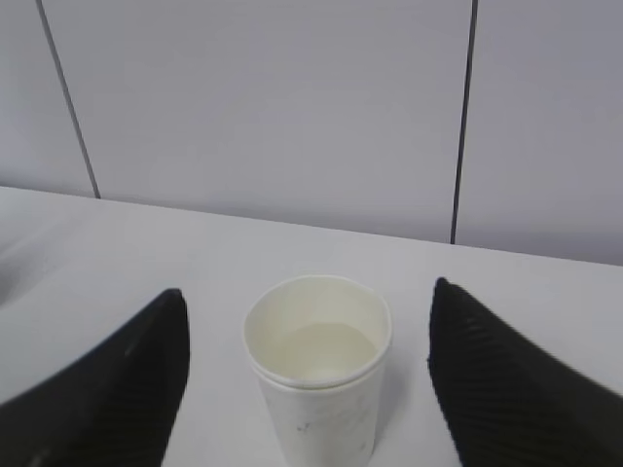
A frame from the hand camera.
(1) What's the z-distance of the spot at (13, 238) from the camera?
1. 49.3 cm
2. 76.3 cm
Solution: 1. 49.3 cm
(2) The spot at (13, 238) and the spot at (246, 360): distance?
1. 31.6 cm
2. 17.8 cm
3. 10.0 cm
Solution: 1. 31.6 cm
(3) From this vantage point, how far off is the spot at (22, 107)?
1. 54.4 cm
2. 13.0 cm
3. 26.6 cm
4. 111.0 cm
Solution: 1. 54.4 cm
